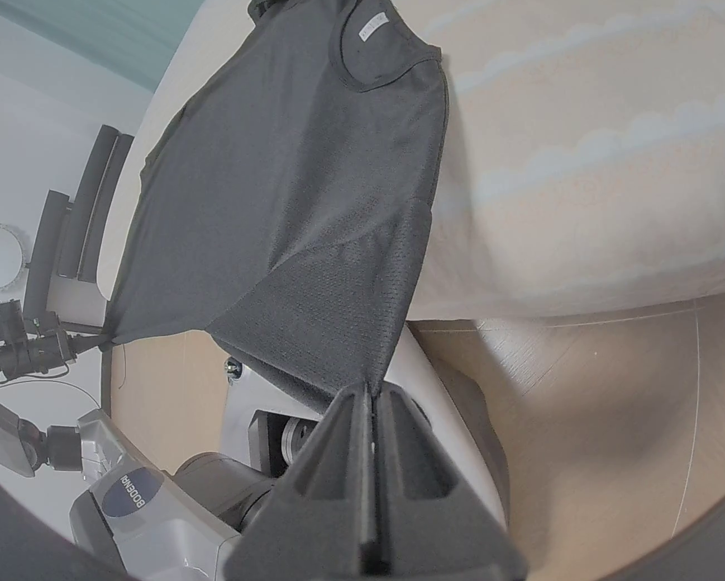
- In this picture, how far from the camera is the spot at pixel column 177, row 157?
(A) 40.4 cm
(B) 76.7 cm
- A
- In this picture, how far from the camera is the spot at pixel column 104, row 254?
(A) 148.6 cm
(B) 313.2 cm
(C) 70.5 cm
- C
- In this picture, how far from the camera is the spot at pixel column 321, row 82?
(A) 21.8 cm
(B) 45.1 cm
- A
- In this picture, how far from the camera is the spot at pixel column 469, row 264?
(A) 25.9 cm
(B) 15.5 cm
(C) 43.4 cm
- B
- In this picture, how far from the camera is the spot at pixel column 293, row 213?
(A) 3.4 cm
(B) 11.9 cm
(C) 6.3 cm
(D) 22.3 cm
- D
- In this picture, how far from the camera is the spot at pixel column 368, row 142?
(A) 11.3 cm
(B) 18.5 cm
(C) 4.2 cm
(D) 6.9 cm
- B
